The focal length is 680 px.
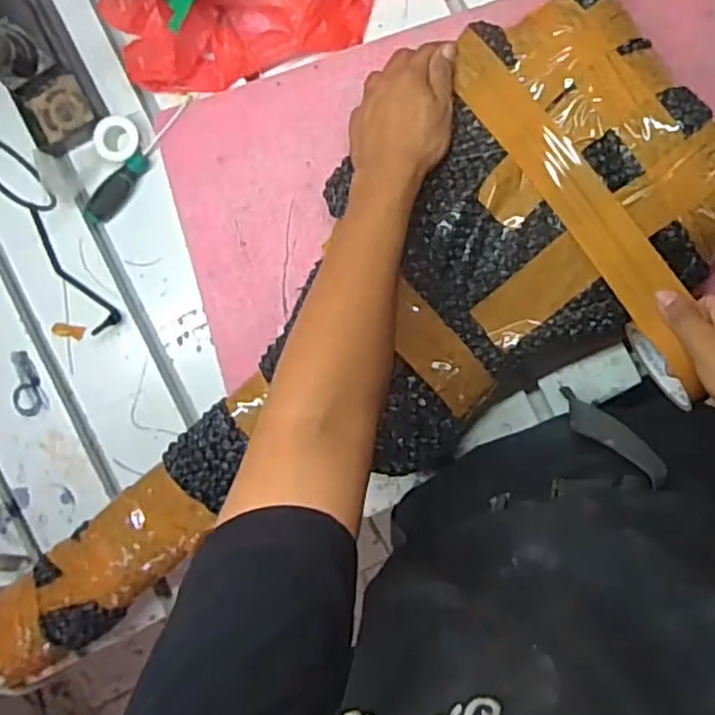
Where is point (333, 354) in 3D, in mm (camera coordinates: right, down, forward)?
(-14, -4, 439)

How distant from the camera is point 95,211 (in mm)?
692

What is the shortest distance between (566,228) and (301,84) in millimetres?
292

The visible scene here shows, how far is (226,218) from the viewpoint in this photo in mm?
664

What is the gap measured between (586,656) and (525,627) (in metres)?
0.04

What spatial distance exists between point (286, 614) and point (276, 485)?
72 mm

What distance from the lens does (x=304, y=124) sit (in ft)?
2.11

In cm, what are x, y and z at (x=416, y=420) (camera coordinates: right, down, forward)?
(5.3, 5.2, 59.4)

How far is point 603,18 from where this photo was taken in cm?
51.2

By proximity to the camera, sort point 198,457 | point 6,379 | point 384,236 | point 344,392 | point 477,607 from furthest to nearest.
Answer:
point 6,379, point 198,457, point 384,236, point 344,392, point 477,607

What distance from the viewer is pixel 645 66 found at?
1.642ft

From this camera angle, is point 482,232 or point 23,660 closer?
point 482,232

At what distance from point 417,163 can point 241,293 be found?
0.23 metres

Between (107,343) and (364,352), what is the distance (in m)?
0.35

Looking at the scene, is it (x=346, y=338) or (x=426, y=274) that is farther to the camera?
(x=426, y=274)

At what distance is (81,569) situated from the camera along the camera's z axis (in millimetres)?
665

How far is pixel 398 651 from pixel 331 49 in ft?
1.72

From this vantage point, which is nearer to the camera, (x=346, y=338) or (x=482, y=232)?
(x=346, y=338)

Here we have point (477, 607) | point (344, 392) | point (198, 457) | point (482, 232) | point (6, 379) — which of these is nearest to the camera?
point (477, 607)

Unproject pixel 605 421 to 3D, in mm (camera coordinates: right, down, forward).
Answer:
(186, 47, 499)

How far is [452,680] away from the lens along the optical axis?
0.30m

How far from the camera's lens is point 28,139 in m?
0.69

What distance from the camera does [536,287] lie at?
556mm
